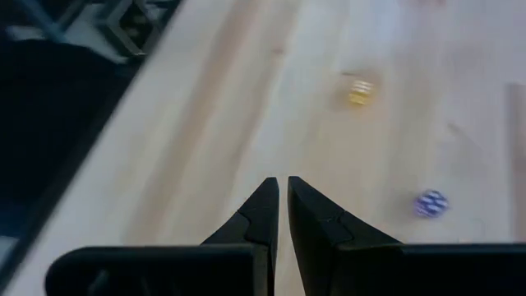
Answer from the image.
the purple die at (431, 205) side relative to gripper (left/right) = right
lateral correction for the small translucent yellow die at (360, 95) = right
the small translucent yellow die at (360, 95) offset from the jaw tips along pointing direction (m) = 0.12
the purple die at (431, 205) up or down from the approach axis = down
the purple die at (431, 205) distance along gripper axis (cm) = 5
